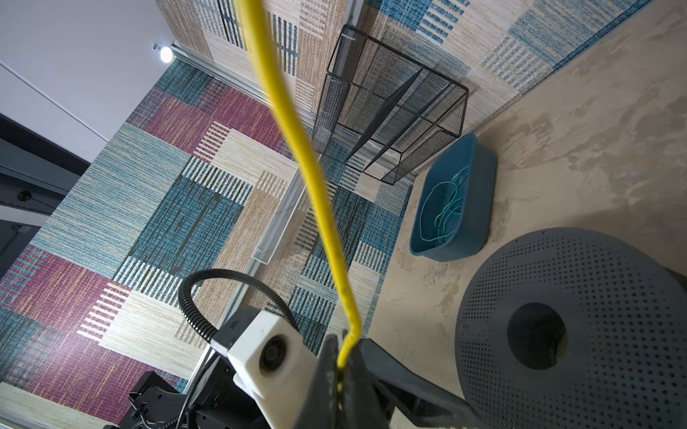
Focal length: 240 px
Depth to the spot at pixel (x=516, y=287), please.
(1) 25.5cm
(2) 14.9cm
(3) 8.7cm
1
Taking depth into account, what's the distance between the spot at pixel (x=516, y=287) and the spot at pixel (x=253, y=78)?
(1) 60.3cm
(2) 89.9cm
2
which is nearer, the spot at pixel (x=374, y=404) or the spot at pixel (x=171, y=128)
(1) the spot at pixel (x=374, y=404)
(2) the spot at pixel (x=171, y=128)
1
